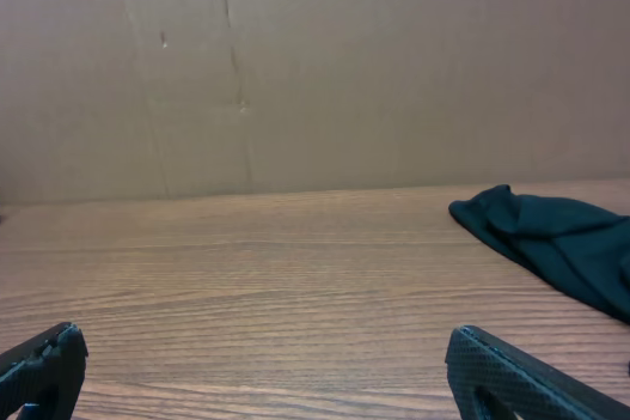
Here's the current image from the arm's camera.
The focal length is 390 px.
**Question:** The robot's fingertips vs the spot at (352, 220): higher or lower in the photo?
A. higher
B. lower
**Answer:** B

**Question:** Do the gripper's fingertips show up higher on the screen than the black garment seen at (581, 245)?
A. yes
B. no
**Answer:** B

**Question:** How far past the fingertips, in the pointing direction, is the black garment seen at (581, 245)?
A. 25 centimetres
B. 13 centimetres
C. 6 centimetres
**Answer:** A

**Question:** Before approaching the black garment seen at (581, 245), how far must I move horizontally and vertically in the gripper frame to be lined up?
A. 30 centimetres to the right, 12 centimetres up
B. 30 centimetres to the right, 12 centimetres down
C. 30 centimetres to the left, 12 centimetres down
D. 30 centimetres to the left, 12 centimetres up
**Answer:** B

